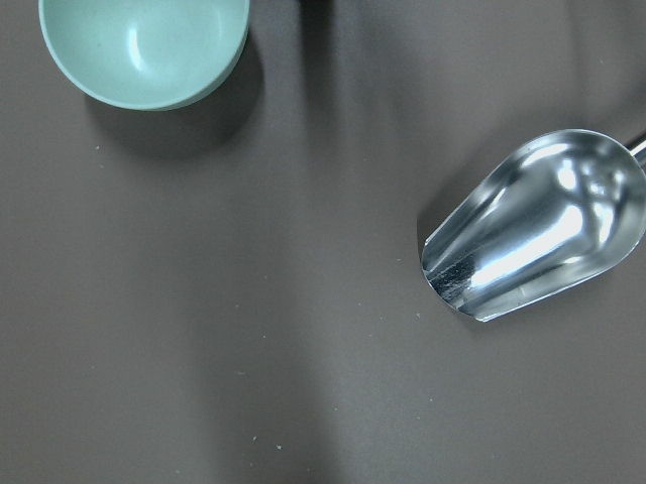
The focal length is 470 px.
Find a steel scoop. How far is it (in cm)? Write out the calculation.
Pixel: (555, 217)
Edge pixels: (512, 154), (571, 286)
Size in pixels = √((571 − 512)² + (286 − 154)²) = 145 px
Physical size ≈ 9.5 cm
Depth = focal length × physical size / size in pixels = 470 × 9.5 / 145 = 30.8 cm
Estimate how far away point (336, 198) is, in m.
0.340
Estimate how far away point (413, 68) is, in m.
0.336
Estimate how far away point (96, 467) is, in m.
0.349
